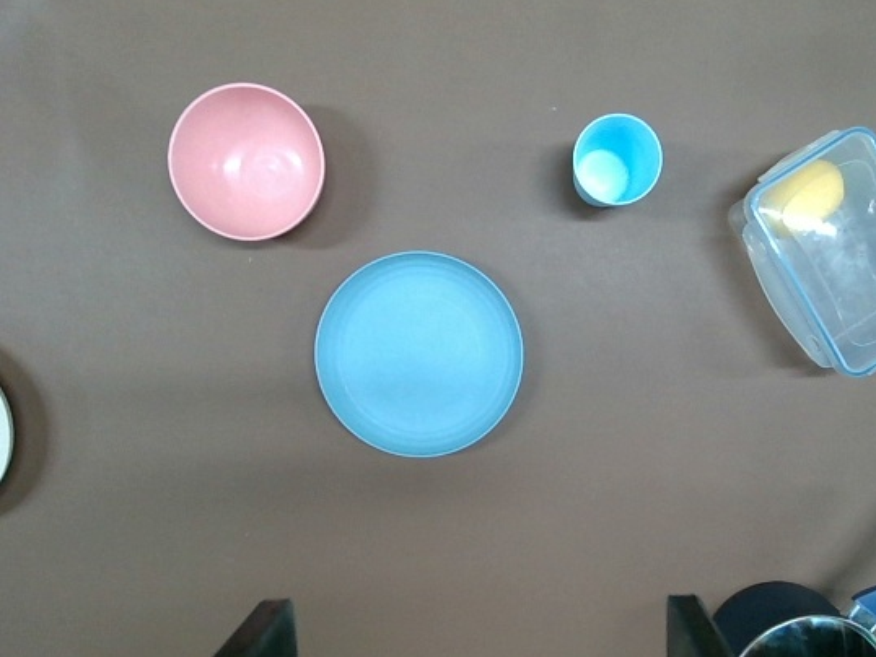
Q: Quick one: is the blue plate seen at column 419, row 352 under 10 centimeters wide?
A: no
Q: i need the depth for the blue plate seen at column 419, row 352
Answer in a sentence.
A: The estimated depth of the blue plate seen at column 419, row 352 from the camera is 62.8 centimeters.
